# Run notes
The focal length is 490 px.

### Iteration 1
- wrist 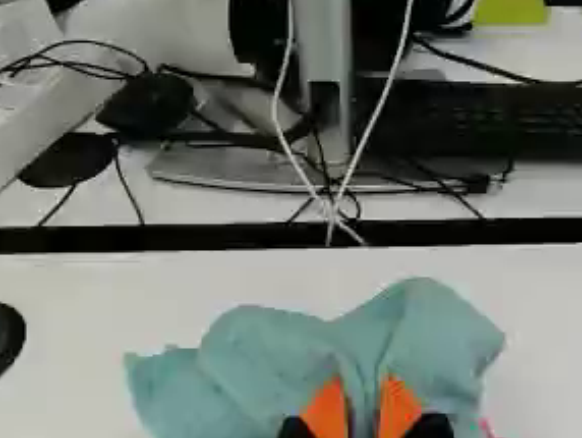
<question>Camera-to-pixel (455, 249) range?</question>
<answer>15.3 in</answer>
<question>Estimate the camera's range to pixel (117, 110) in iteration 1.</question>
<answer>20.6 in</answer>
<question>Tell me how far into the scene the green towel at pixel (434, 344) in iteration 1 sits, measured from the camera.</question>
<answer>7.4 in</answer>

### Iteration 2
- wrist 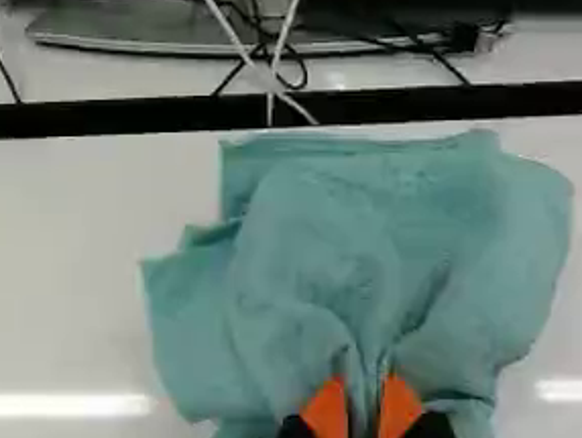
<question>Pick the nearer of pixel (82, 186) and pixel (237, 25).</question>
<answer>pixel (82, 186)</answer>
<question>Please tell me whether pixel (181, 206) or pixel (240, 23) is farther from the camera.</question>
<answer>pixel (240, 23)</answer>
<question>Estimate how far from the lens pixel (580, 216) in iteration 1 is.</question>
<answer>15.7 in</answer>
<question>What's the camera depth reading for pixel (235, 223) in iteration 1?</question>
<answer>17.1 in</answer>

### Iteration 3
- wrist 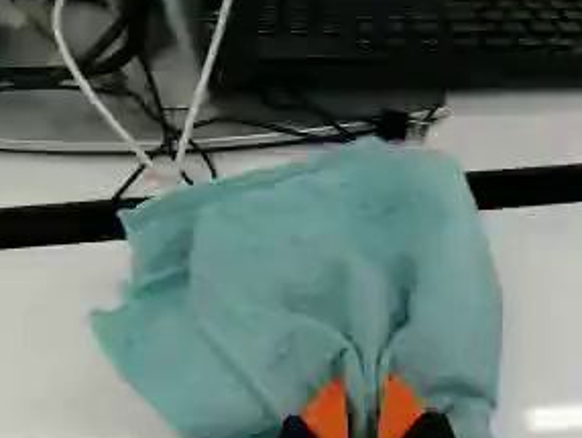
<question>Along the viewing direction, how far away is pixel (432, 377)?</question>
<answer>7.3 in</answer>
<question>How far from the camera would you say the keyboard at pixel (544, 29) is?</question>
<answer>13.0 in</answer>
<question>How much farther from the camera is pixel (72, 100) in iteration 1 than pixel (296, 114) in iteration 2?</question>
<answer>8.3 in</answer>
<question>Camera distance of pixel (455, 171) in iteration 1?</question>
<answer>17.4 in</answer>
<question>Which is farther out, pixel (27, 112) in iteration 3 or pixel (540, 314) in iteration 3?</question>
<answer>pixel (27, 112) in iteration 3</answer>
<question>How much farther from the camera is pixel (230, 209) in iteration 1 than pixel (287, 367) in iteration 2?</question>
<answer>10.6 in</answer>
